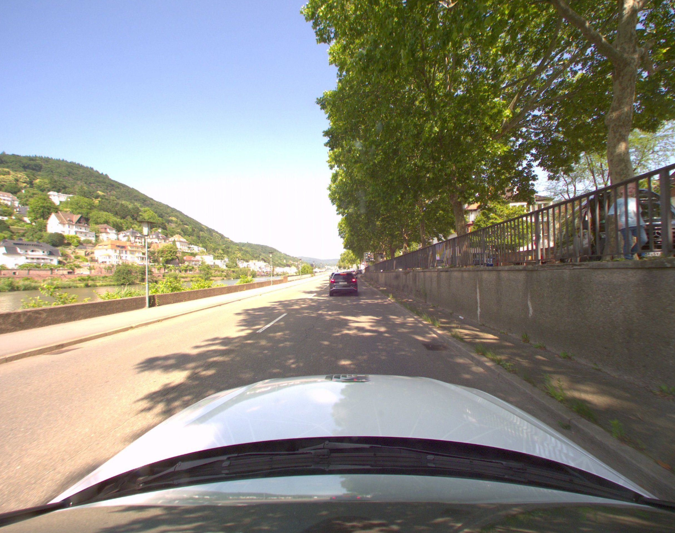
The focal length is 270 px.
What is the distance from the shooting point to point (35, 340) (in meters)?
7.02

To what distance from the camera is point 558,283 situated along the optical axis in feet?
13.9

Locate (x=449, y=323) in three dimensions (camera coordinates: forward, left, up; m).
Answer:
(7.20, -3.03, -1.51)

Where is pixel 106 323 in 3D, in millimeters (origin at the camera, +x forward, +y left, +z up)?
(9208, 7712, -1893)

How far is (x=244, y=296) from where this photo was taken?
1912 centimetres

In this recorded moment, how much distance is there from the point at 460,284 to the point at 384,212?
833cm

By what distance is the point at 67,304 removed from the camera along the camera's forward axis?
11124mm

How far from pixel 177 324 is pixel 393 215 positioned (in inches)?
816

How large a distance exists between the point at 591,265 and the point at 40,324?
46.1 ft

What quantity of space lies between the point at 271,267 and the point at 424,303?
26225mm

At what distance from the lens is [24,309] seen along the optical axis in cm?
995

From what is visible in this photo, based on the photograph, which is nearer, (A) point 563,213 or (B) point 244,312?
(A) point 563,213

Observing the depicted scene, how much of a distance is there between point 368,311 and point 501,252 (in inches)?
212

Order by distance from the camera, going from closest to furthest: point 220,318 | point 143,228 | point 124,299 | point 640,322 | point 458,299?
point 640,322 → point 458,299 → point 220,318 → point 124,299 → point 143,228

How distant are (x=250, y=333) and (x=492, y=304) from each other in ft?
19.5

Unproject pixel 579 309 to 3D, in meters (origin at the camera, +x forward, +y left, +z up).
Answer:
(3.81, -3.50, -0.61)

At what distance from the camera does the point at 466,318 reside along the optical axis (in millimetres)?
7538

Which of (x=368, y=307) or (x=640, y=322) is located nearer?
(x=640, y=322)

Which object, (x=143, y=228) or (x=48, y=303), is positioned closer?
(x=48, y=303)

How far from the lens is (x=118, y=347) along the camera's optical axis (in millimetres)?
6205

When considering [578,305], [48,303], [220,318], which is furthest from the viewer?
[48,303]

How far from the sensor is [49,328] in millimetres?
8576

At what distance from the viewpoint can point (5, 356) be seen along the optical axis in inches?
221
